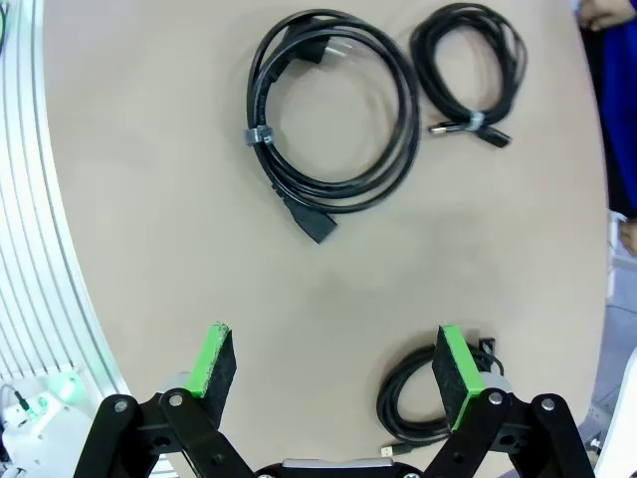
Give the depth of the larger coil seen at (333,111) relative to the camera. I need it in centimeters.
The camera is 28.7 cm from the larger coil seen at (333,111).

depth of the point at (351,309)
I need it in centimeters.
Depth: 32.1 cm.

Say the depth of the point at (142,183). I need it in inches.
I'd say 10.7 in.

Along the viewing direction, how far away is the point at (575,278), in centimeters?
Depth: 36.8 cm.

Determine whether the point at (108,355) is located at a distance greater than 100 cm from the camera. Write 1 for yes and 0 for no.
0

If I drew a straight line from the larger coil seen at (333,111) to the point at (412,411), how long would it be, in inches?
12.5 in

